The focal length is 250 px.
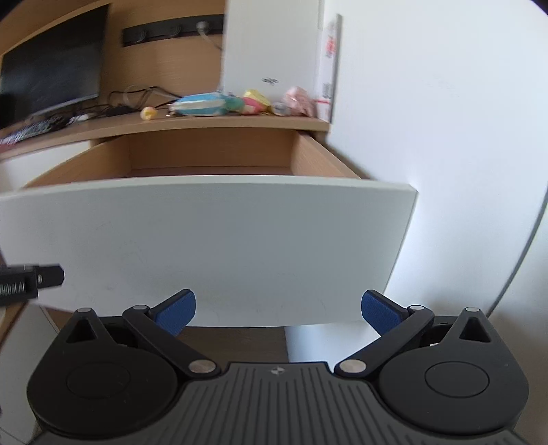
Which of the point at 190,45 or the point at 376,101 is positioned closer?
the point at 376,101

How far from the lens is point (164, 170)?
539 millimetres

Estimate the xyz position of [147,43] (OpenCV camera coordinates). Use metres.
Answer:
(-0.508, -0.734, 0.696)

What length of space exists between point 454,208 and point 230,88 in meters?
0.52

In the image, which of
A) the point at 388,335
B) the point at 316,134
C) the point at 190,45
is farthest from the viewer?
the point at 190,45

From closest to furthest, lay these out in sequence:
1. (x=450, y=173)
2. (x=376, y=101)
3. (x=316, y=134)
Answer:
(x=450, y=173)
(x=376, y=101)
(x=316, y=134)

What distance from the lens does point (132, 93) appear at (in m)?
0.79

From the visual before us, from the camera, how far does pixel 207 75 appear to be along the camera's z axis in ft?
2.65

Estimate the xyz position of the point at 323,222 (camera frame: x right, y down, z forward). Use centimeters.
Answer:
(3.3, -0.9, 19.6)

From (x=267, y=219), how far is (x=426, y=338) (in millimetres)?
136

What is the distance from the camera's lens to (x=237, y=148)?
0.56m

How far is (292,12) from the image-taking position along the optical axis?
421 millimetres

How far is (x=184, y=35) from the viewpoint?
70.4 cm

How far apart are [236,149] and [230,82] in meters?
0.16

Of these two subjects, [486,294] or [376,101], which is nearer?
[486,294]

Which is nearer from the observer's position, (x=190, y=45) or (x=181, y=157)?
(x=181, y=157)

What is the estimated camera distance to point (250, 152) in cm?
56.8

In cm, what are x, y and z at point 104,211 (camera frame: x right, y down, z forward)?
(-13.6, -1.8, 16.9)

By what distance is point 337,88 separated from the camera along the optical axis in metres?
0.39

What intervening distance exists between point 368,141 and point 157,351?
314mm

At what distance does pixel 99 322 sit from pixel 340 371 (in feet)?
0.25

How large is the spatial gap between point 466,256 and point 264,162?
50.4 cm

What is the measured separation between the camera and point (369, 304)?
0.12 meters
